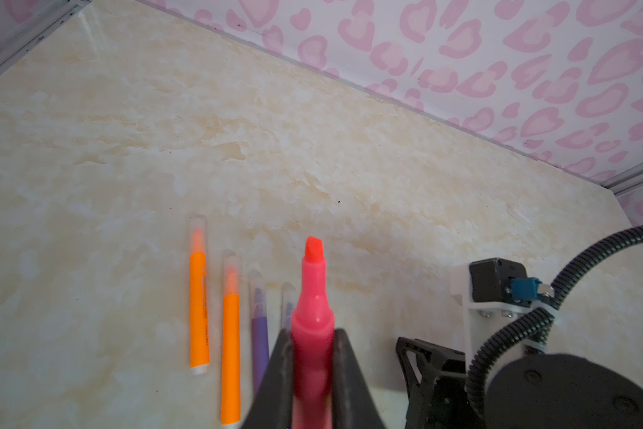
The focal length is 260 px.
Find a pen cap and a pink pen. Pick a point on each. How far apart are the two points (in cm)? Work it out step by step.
Pen cap: at (231, 261), depth ≈ 27.4 cm
Pink pen: at (314, 314), depth ≈ 8.0 cm
Offset across the image ≈ 9.1 cm
Depth offset = 27.4 - 8.0 = 19.4 cm
Straight-line distance = √(offset across the image² + depth offset²) = √(9.1² + 19.4²) = 21.4 cm
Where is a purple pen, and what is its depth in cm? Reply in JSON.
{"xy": [259, 322], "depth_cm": 24.7}
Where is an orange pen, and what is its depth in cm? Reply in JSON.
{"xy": [197, 305], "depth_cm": 23.7}
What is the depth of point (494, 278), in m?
0.195
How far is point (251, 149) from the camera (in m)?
0.356
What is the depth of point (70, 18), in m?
0.368
